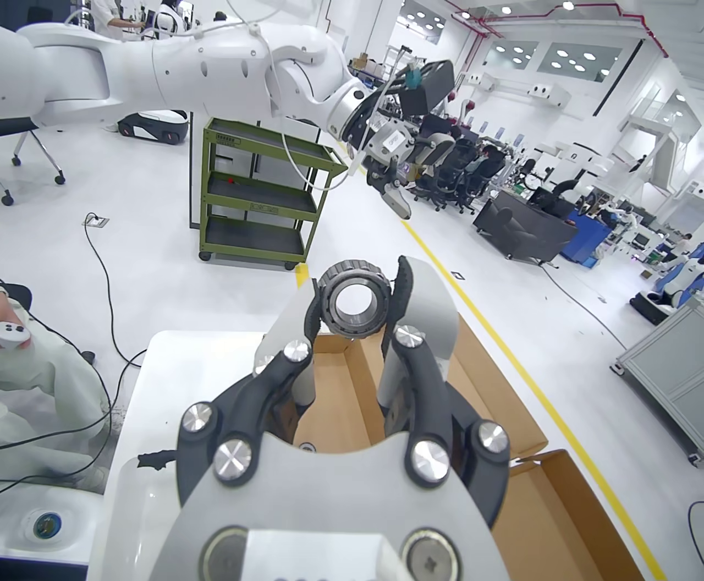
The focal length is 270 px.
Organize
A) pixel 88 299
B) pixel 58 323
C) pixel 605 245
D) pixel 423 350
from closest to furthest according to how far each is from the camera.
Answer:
pixel 423 350, pixel 58 323, pixel 88 299, pixel 605 245

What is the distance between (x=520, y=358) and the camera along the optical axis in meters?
1.852

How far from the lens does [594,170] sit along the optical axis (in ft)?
8.139

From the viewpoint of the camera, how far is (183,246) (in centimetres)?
162.9

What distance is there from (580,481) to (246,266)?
5.494 feet

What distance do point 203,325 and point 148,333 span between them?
0.224m

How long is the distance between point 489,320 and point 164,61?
2.377 meters

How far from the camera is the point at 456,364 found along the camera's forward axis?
1.865 ft

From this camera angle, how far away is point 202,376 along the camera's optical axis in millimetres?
516

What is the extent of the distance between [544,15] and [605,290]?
5.017 m

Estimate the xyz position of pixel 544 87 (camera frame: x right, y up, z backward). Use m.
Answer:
(3.826, 3.586, -4.524)

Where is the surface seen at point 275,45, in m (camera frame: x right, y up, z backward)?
(-0.077, 0.276, -0.298)

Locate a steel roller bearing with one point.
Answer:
(353, 297)

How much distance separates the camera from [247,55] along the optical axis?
29.6 cm

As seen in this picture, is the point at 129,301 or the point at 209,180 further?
the point at 209,180

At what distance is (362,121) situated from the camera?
338 millimetres

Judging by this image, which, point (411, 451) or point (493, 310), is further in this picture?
point (493, 310)

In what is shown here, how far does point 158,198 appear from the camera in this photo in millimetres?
1931
